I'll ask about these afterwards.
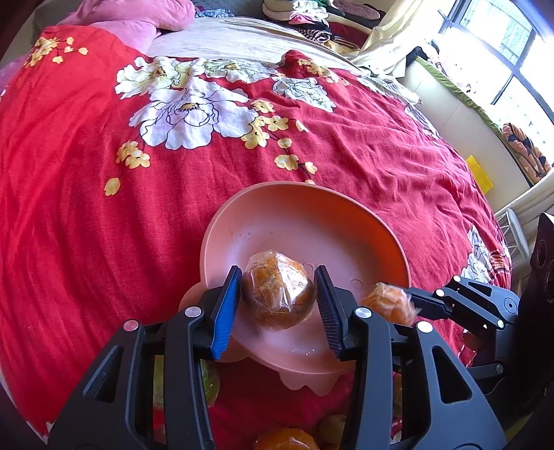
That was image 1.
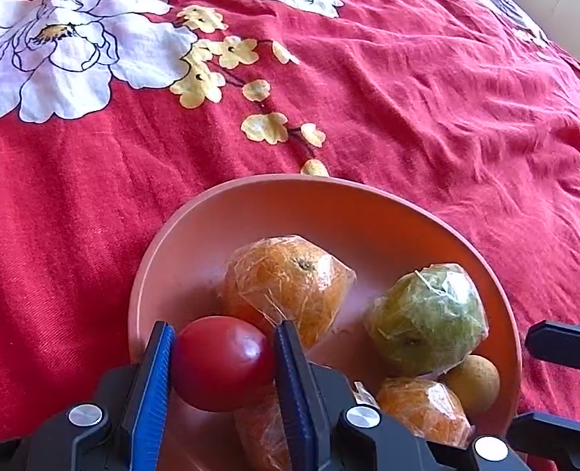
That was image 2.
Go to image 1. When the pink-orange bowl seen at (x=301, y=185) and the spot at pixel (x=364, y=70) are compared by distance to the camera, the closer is the pink-orange bowl seen at (x=301, y=185).
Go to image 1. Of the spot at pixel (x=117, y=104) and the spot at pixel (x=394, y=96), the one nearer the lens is the spot at pixel (x=117, y=104).
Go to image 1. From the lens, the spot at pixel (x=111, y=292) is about 10.3 cm away.
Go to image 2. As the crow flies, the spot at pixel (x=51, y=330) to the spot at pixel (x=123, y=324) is 2.4 cm.
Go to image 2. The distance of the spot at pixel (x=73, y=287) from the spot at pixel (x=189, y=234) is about 4.5 cm.
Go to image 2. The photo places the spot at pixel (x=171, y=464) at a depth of 10.6 cm.
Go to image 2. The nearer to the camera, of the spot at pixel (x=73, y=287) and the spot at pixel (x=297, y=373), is the spot at pixel (x=297, y=373).
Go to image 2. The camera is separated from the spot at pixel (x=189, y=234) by 14.3 cm.
